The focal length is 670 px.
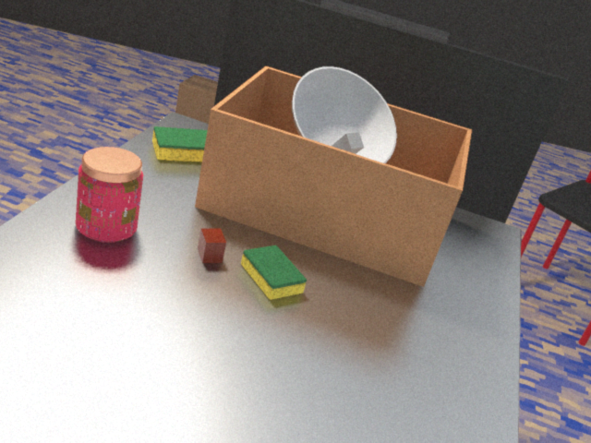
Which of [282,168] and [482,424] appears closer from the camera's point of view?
[482,424]

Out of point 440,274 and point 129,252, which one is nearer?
point 129,252

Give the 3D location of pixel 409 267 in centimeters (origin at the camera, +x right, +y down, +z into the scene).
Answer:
(17.2, 6.9, 101.1)

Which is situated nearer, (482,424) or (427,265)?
(482,424)

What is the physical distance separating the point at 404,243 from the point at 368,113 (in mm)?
249

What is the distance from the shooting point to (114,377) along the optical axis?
729 millimetres

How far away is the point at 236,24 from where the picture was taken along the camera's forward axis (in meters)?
1.533

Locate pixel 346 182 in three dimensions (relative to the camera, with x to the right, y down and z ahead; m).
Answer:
(0.075, -0.057, 0.977)

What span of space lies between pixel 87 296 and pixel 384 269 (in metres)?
0.441

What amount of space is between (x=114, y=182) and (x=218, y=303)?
0.694 ft

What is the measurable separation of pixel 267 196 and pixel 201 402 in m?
0.384

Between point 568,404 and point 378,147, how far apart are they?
5.467ft

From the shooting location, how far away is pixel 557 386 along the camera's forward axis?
241.4 cm

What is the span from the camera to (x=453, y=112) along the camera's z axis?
147.7cm

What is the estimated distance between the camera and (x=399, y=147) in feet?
3.935

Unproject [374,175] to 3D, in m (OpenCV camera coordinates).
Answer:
(0.113, -0.065, 0.961)

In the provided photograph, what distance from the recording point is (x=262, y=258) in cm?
94.4

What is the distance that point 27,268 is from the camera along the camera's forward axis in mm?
853

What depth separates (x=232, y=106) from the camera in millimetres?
1063

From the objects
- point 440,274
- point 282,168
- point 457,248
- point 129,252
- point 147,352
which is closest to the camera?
point 147,352

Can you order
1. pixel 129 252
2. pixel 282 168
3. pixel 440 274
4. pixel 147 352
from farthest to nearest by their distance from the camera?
pixel 440 274 → pixel 282 168 → pixel 129 252 → pixel 147 352

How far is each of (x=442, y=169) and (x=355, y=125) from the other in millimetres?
190

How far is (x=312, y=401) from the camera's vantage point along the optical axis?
0.765 metres
